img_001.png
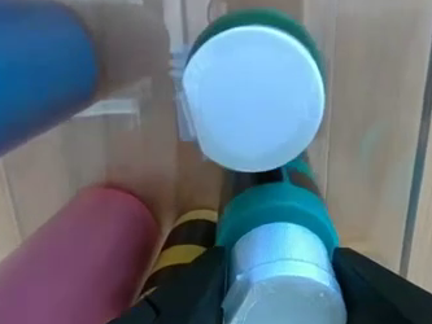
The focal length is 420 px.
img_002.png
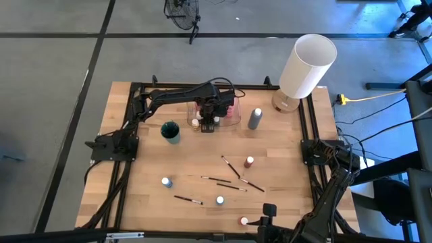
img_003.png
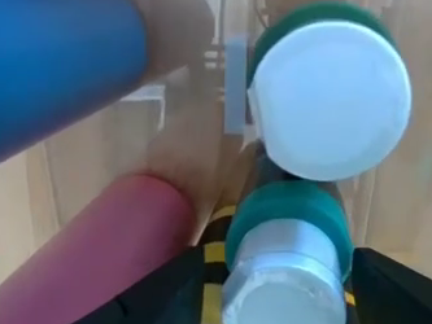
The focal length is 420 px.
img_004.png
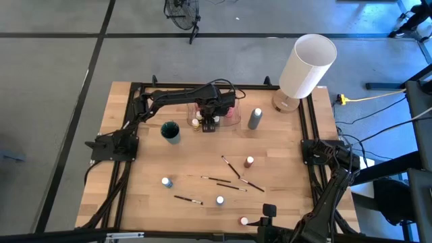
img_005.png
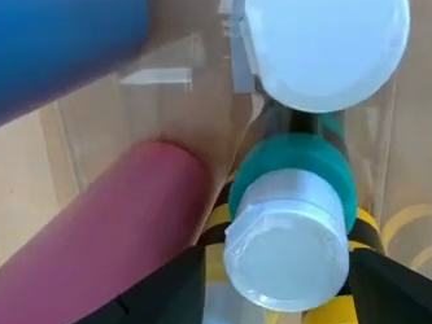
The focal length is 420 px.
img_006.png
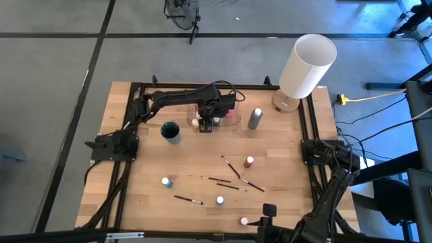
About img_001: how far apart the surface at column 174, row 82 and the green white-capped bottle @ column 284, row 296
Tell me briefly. About 0.116 m.
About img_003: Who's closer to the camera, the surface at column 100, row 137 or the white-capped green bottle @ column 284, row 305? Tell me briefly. The white-capped green bottle @ column 284, row 305 is closer.
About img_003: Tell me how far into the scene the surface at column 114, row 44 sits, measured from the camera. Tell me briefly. Roughly 0.141 m.
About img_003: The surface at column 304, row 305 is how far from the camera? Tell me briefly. 0.082 m from the camera.
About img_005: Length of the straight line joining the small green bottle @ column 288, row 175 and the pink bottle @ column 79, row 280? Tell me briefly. Roughly 0.059 m.
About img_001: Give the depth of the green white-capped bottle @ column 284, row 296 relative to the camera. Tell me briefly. About 0.083 m.
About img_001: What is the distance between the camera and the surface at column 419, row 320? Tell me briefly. That's 0.064 m.
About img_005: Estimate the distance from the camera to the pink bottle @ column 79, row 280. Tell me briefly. Its depth is about 0.107 m.
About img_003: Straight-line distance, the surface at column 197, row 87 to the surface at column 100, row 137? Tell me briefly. Around 0.049 m.
